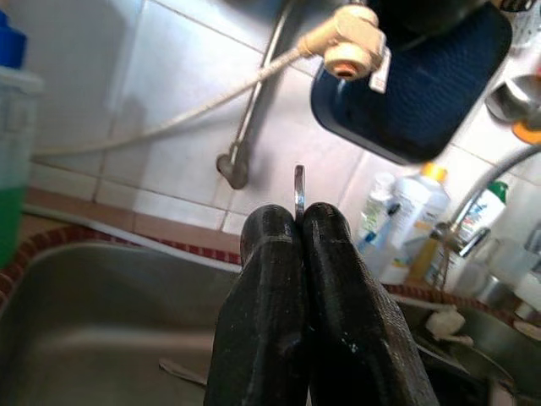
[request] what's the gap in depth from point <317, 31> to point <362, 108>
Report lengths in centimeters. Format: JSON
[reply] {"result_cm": 19.6}
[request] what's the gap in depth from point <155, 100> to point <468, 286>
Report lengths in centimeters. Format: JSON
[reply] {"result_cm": 25.6}
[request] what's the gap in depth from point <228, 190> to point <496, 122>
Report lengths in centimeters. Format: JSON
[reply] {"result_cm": 10.0}
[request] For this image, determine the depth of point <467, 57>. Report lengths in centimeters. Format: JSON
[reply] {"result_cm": 48.2}
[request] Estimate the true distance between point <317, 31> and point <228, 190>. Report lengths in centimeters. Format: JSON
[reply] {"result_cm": 28.0}
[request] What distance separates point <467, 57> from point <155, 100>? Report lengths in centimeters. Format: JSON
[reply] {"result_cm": 43.7}
